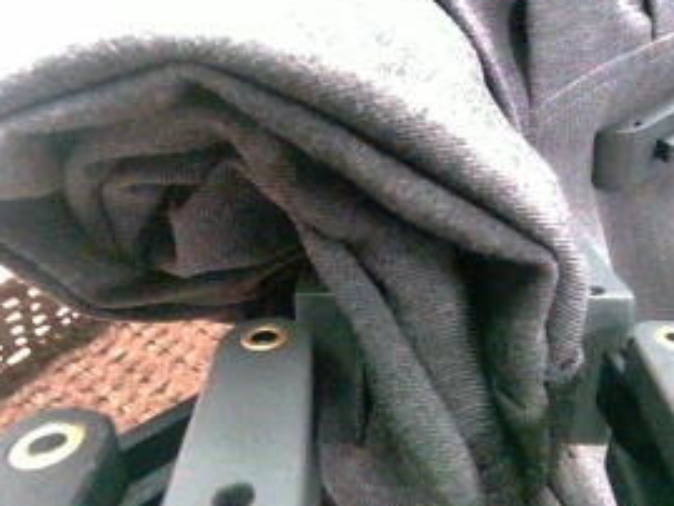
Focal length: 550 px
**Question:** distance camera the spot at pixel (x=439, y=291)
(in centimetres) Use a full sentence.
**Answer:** Along the camera's viewing axis, the spot at pixel (x=439, y=291) is 7.4 cm out.

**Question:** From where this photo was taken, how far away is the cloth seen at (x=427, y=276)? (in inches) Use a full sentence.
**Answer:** The z-distance from the camera to the cloth seen at (x=427, y=276) is 2.9 in.

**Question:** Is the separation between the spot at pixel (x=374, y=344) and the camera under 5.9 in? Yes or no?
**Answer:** yes

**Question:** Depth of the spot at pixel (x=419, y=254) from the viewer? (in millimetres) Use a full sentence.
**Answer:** Measured from the camera, the spot at pixel (x=419, y=254) is 73 mm away.

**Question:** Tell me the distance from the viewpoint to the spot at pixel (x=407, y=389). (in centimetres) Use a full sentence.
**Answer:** The spot at pixel (x=407, y=389) lies at roughly 7.5 cm from the camera.

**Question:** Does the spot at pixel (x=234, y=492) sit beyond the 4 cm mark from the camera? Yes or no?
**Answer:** yes

